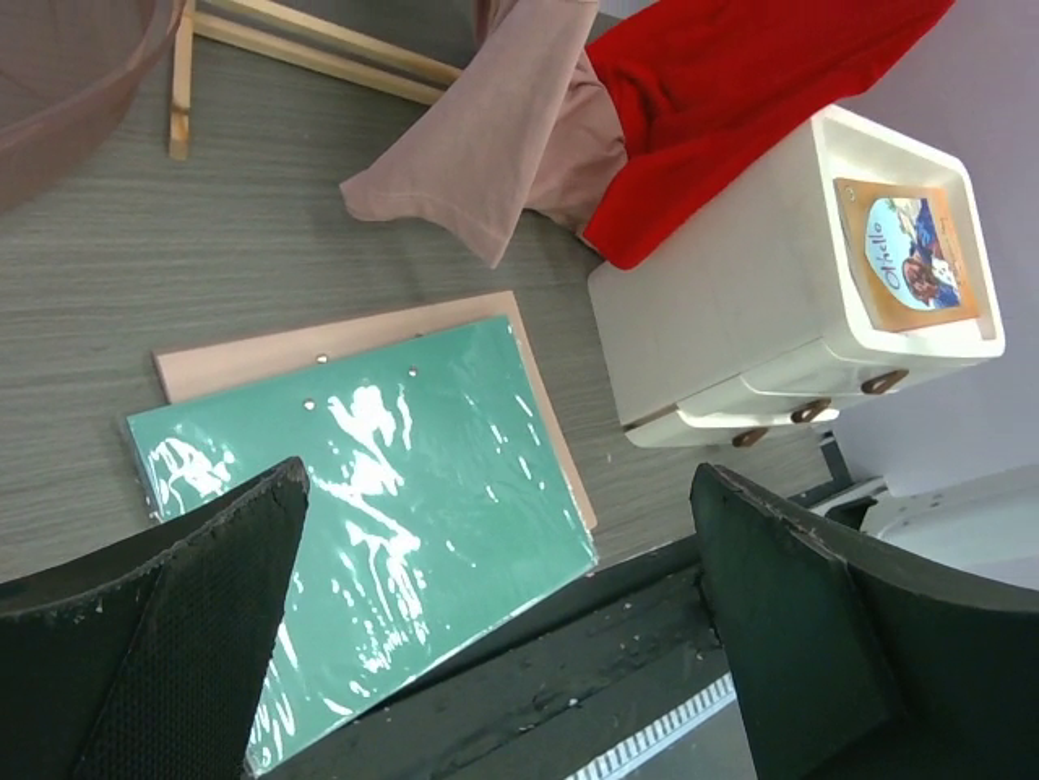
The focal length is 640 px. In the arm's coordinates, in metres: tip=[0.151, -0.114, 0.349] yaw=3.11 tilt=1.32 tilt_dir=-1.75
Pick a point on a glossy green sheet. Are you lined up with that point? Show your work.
Glossy green sheet: pixel (445, 527)
Going straight down, the gripper lands at: (256, 595)
Offset right in the picture ≈ 0.130 m
Offset up in the picture ≈ 0.057 m
Picture right, in the arm's axes = (cos(yaw), sin(yaw)) = (cos(3.11), sin(3.11)) = (-1.000, 0.032)
Picture up, in the arm's axes = (-sin(yaw), cos(yaw)) = (-0.032, -1.000)
Move = offset right × picture right + offset up × picture up = 0.130 × (-1.000, 0.032) + 0.057 × (-0.032, -1.000) = (-0.132, -0.053) m
New position = tip + move = (0.151, -0.114) + (-0.132, -0.053) = (0.019, -0.167) m
Distance to move = √((-0.132)² + (-0.053)²) = 0.142 m
Lined up (within 0.02 m)? 0.142 ≥ 0.02, so no
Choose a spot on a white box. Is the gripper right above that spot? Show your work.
White box: pixel (741, 320)
Going straight down, the gripper lands at: (256, 595)
Offset right in the picture ≈ 0.319 m
Offset up in the picture ≈ 0.216 m
Picture right, in the arm's axes = (cos(yaw), sin(yaw)) = (cos(3.11), sin(3.11)) = (-1.000, 0.032)
Picture up, in the arm's axes = (-sin(yaw), cos(yaw)) = (-0.032, -1.000)
Move = offset right × picture right + offset up × picture up = 0.319 × (-1.000, 0.032) + 0.216 × (-0.032, -1.000) = (-0.326, -0.206) m
New position = tip + move = (0.151, -0.114) + (-0.326, -0.206) = (-0.175, -0.320) m
Distance to move = √((-0.326)² + (-0.206)²) = 0.386 m
Lined up (within 0.02 m)? 0.386 ≥ 0.02, so no
